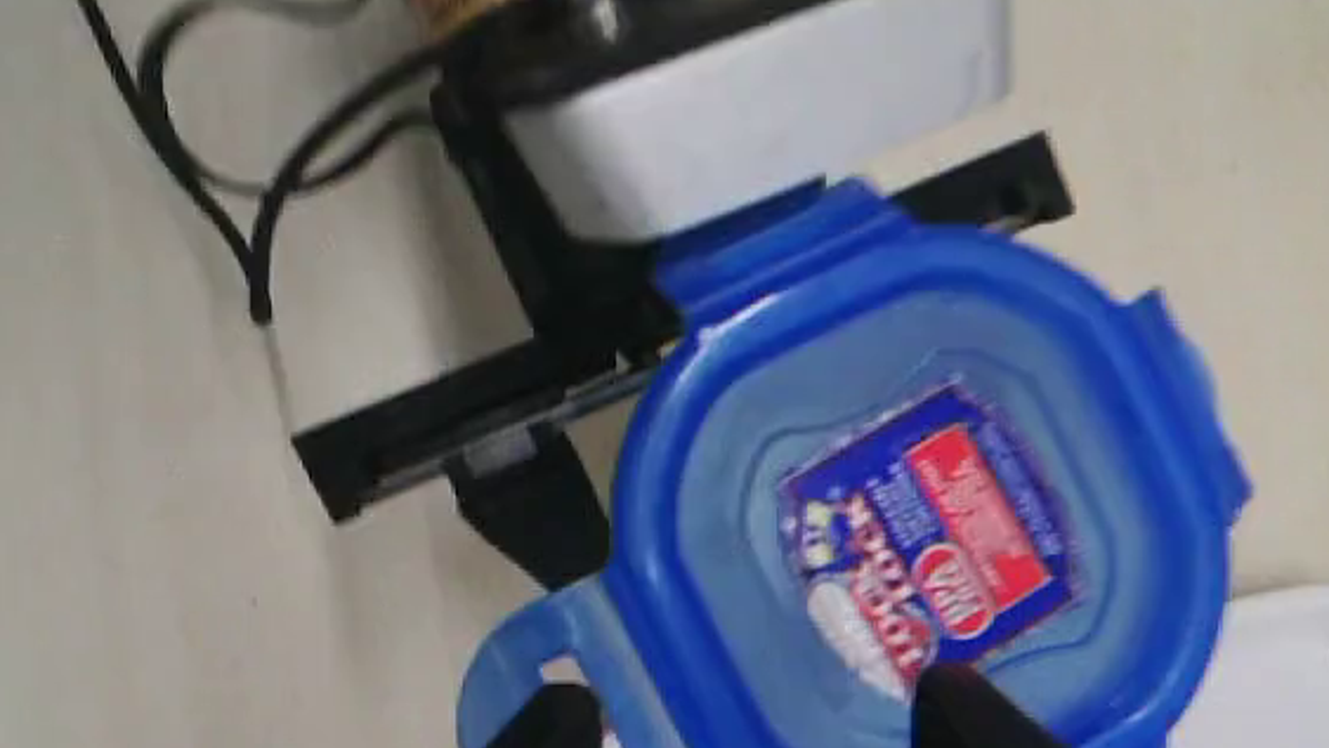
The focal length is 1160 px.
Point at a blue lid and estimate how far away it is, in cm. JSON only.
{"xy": [909, 451], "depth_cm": 16.9}
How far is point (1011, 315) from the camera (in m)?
0.17
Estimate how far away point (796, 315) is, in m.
0.17
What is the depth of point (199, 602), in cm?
31.3
